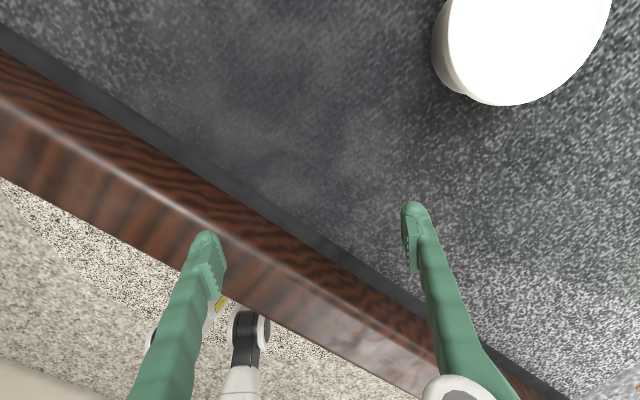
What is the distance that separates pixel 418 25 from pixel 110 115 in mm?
273

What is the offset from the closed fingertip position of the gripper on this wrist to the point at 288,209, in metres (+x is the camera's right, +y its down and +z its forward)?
(-0.026, -0.016, 0.074)

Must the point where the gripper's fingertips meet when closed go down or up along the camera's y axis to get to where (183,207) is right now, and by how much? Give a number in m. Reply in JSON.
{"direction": "up", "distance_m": 0.020}

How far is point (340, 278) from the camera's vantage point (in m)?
0.252

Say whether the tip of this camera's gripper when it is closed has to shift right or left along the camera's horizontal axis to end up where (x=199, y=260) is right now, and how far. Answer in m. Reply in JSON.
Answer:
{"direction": "left", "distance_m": 0.062}

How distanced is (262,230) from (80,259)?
139.1 cm

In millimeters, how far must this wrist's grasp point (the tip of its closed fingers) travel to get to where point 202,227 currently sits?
86

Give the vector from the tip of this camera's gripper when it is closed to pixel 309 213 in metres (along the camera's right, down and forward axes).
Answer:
(-0.004, -0.012, 0.076)

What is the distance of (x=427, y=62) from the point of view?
0.679 feet

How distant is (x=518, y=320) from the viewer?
0.308m

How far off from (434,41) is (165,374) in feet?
0.837

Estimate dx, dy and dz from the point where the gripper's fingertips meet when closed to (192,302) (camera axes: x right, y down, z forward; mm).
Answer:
(-53, 22, -61)

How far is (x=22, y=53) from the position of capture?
19.9 centimetres

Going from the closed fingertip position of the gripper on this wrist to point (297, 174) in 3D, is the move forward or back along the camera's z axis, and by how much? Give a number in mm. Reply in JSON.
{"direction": "forward", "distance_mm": 62}

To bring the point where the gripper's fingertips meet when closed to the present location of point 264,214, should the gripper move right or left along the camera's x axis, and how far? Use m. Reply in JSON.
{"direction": "left", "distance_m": 0.051}

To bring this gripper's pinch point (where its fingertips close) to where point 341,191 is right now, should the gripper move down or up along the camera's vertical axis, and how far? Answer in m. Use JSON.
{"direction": "up", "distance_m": 0.034}

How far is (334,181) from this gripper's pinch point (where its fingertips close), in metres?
0.081

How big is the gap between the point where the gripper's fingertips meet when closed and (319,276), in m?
0.071

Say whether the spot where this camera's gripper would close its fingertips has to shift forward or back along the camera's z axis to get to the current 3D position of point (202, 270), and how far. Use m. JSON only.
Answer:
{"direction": "back", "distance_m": 0.039}

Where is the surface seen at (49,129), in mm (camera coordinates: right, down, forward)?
(-182, -47, 165)
